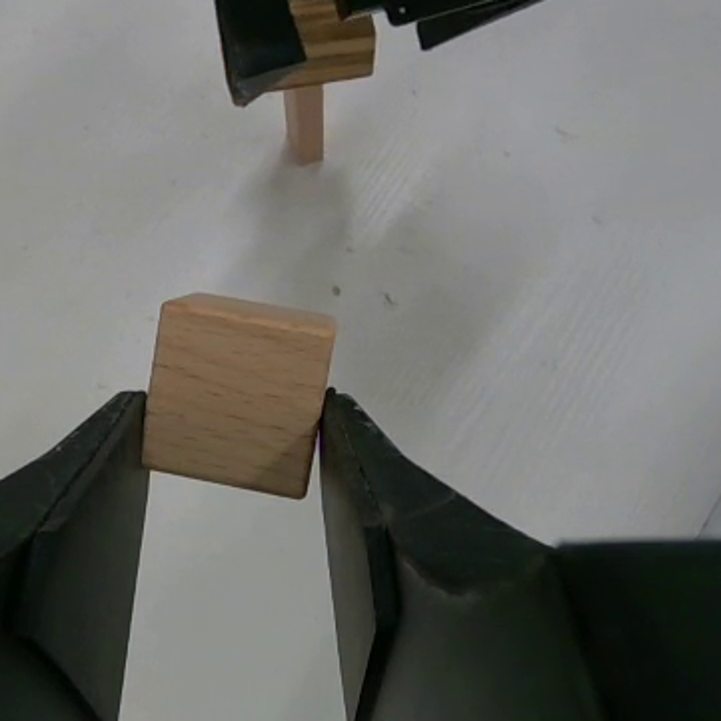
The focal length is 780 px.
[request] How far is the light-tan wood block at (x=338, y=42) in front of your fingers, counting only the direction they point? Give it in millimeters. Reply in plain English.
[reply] About 231 millimeters along the axis.
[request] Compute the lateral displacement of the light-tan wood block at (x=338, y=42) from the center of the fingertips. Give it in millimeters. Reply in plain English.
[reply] Around 41 millimeters right.
